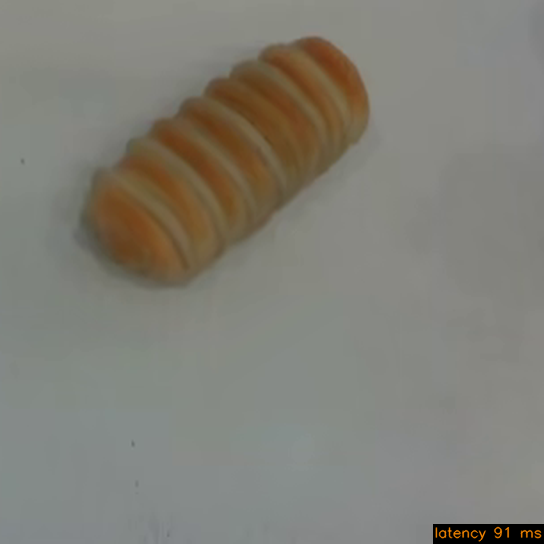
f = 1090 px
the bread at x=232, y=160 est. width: 6 cm
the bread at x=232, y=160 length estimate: 15 cm
